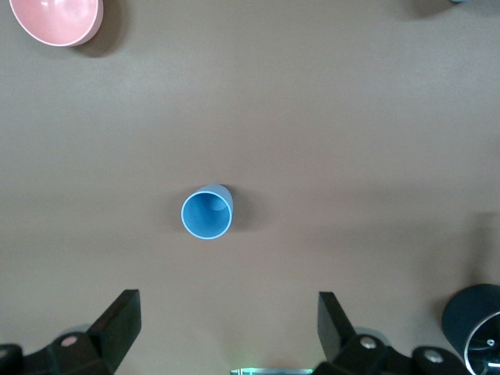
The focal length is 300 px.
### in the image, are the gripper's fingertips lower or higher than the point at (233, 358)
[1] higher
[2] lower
[1]

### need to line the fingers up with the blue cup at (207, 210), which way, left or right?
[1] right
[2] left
[2]

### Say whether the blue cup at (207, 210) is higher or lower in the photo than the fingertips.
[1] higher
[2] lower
[1]

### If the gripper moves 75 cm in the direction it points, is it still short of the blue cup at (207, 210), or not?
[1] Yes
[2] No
[2]

